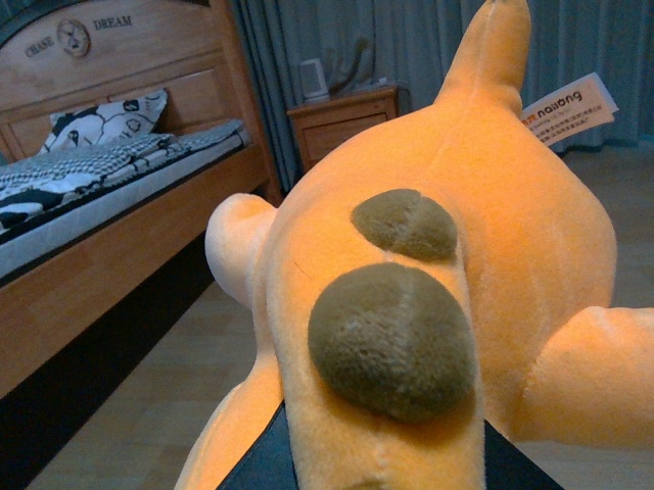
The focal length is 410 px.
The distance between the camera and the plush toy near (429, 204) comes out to 7cm.
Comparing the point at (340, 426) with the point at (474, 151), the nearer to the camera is the point at (340, 426).
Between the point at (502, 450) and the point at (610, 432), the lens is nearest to the point at (502, 450).
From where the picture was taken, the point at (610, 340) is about 11cm away.
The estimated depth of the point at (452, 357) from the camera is 6cm.
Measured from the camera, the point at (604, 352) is 11cm away.
